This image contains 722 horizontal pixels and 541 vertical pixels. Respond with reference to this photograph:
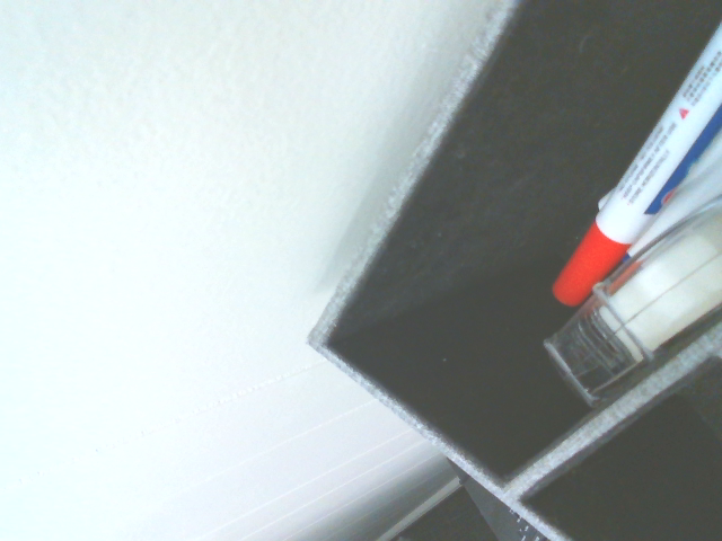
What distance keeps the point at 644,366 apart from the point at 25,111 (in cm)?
14.9

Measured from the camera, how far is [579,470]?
213 mm

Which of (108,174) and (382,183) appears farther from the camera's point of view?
(382,183)

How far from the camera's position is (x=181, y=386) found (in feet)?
0.74

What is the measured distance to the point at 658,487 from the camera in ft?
0.73

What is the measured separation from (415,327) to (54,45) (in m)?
0.15

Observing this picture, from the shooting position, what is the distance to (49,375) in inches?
6.83

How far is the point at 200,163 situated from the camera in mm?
139

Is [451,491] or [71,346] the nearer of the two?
[71,346]

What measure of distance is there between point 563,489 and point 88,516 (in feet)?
0.63

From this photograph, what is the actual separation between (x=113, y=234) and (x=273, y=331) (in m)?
0.10

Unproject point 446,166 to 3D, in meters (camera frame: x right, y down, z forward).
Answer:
(0.019, -0.023, 0.158)

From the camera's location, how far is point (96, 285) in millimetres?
153

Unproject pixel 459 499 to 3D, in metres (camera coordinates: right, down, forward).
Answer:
(0.208, 0.506, 1.478)

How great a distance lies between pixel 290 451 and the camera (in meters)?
0.39

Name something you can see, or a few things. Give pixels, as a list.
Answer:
- marker (648, 178)
- clear tape dispenser (645, 298)

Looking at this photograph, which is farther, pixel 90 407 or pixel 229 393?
pixel 229 393

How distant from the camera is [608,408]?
16.5 centimetres
